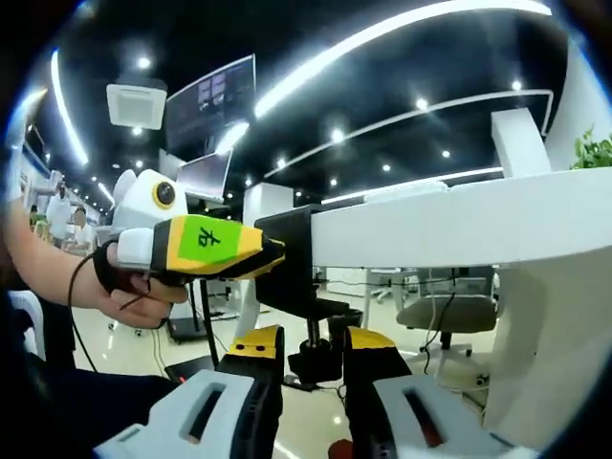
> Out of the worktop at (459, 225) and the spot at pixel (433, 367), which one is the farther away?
The spot at pixel (433, 367)
